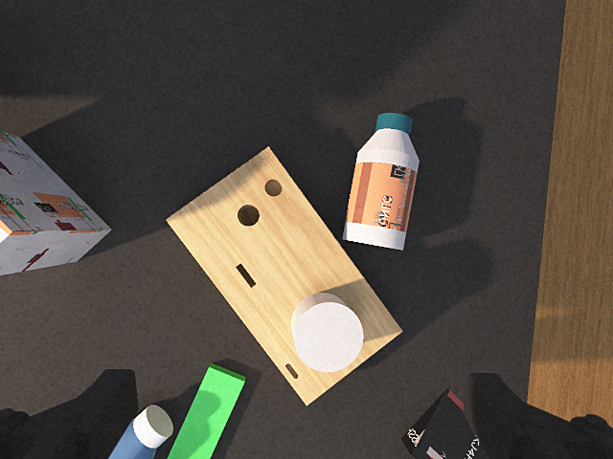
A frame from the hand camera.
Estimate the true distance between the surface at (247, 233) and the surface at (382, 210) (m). 0.109
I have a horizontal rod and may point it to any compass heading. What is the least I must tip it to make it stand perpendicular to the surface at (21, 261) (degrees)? 0
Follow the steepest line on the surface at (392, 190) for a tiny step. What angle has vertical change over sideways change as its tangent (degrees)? 2
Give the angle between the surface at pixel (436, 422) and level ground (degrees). 22
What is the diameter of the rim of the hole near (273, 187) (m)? 0.014
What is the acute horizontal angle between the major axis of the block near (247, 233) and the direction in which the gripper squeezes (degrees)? 53
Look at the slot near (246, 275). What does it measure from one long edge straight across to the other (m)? 0.005
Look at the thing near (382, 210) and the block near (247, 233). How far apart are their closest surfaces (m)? 0.006
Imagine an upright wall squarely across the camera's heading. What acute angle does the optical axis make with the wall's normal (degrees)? 85
